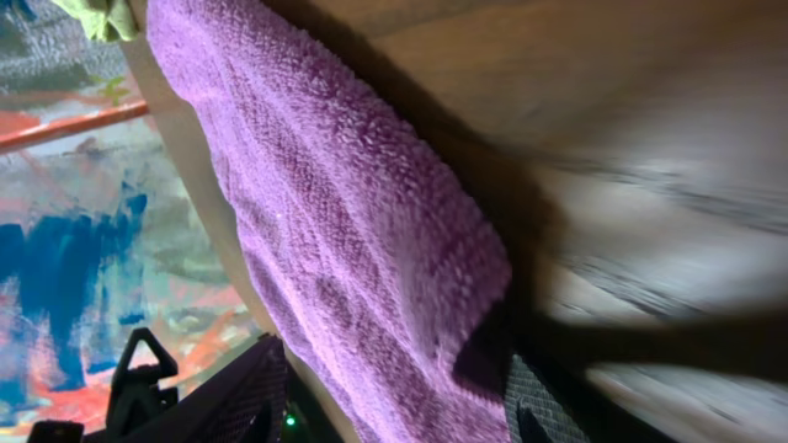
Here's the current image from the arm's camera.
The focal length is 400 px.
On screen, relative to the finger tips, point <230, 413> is lower.
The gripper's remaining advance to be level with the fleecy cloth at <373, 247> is 0.6in.
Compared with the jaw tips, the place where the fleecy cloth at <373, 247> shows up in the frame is higher.
